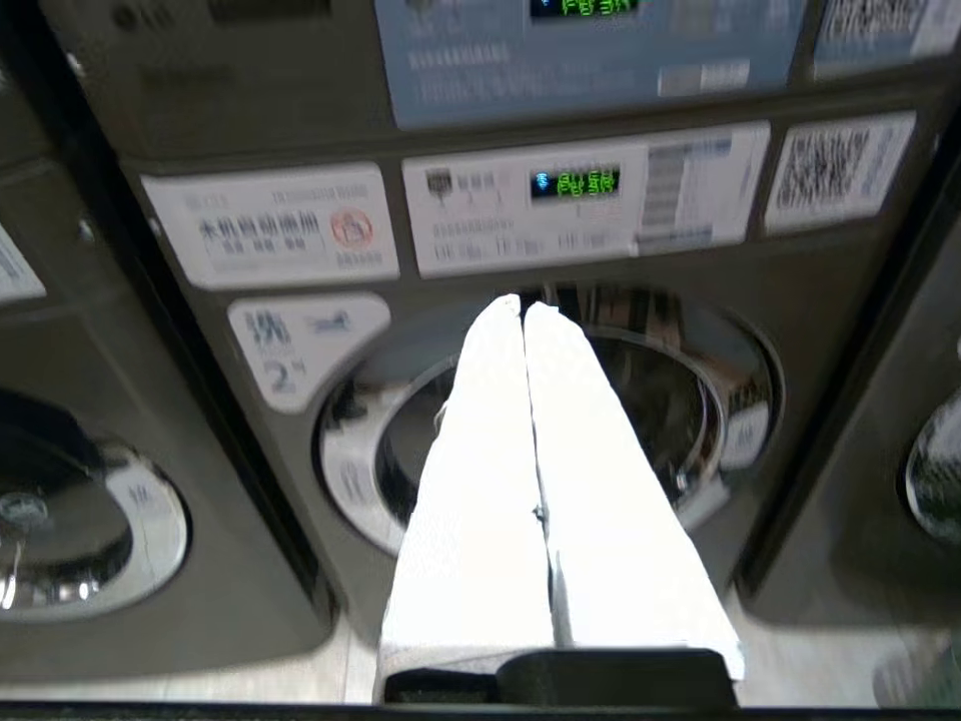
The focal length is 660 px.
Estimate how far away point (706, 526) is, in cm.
91.9
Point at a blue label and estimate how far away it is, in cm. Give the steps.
Location: (490, 58)
Endpoints: (385, 64), (789, 64)
Size in the image = 789 - 385 = 404 px
Physical size ≈ 28.0 cm
Distance = focal length · physical size / size in the image = 660 · 28.0 / 404 = 45.7 cm
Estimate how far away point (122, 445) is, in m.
0.736
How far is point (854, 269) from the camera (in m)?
0.615
